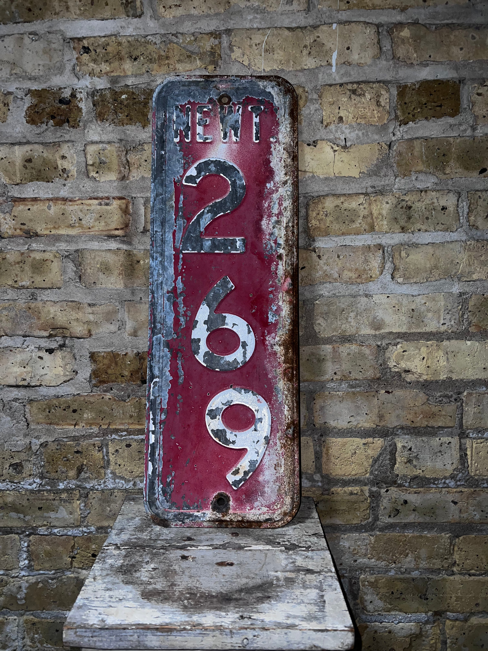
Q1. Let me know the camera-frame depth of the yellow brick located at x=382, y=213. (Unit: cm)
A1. 81.7

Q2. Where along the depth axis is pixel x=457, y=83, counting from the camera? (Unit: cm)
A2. 80.0

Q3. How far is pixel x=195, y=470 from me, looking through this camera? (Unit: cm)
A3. 76.5

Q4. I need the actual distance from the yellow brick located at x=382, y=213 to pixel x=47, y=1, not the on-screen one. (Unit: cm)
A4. 52.8

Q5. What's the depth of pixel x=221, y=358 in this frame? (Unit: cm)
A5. 76.7

